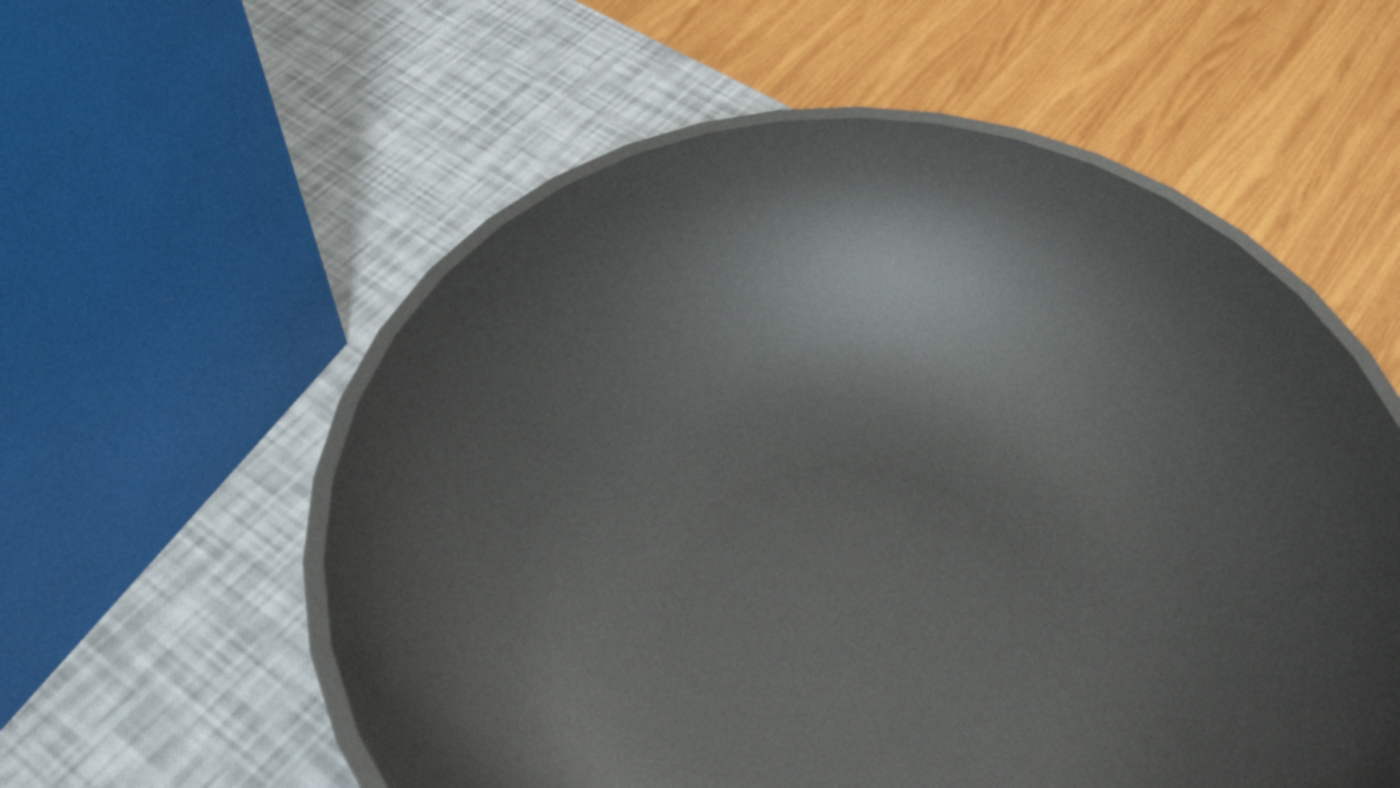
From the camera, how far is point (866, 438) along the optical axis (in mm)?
278

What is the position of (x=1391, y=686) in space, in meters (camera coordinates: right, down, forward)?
(0.100, 0.042, 0.214)

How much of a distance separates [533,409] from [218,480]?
63mm

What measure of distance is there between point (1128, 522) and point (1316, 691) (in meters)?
0.046

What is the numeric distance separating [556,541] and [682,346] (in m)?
0.046

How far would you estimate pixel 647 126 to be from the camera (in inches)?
13.23

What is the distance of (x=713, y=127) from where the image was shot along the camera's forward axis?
0.269 m

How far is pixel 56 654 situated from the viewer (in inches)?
9.96

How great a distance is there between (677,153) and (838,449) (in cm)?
6.2

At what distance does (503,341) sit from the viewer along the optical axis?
0.261 meters

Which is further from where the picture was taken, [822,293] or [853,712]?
[822,293]

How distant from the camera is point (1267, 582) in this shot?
24.3 cm

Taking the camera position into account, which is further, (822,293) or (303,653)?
(822,293)

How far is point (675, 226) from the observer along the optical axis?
275 mm

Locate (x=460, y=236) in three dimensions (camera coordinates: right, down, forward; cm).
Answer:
(-5.1, -3.4, 31.6)

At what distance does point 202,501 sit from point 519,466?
6.2 cm

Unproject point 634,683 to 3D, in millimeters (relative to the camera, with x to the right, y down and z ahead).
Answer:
(-11, 48, 247)

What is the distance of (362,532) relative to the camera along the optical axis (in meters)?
0.229

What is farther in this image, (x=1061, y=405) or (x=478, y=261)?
(x=1061, y=405)

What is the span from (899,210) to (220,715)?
0.496ft

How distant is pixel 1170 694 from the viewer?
0.242 metres
